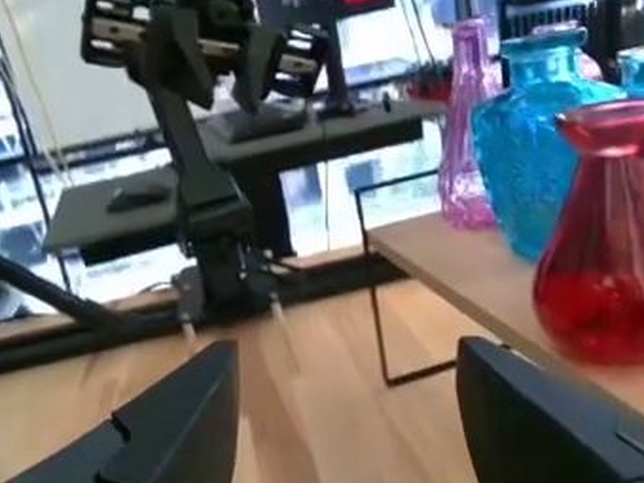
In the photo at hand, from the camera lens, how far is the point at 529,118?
1.119 ft

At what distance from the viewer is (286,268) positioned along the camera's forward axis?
0.803m

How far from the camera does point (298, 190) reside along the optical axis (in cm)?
117.6

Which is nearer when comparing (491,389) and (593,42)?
(491,389)

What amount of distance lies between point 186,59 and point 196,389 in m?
0.369

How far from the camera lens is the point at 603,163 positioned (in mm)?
247

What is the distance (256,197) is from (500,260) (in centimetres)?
79.7

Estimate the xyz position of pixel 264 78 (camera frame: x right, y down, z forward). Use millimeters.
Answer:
(-41, -115, 438)

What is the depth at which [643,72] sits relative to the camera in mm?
366

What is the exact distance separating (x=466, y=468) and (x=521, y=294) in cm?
15.6

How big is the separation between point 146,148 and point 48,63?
625 millimetres

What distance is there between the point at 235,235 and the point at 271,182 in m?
0.431

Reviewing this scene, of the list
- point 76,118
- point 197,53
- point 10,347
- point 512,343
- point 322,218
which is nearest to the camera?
point 512,343

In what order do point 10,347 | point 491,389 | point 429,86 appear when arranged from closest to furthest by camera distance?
point 491,389, point 10,347, point 429,86

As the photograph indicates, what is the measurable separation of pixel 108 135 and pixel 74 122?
0.181 meters

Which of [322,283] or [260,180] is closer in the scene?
[322,283]

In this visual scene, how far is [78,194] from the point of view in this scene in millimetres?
1405

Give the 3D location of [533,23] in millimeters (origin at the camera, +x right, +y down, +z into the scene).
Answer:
(749, -775, 2241)

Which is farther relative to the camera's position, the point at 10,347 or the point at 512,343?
the point at 10,347

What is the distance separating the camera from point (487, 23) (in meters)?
0.434

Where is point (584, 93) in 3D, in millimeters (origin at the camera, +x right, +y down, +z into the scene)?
(142, -80, 341)

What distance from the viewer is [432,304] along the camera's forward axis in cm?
69.7

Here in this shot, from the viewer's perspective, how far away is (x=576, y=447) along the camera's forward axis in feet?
0.229
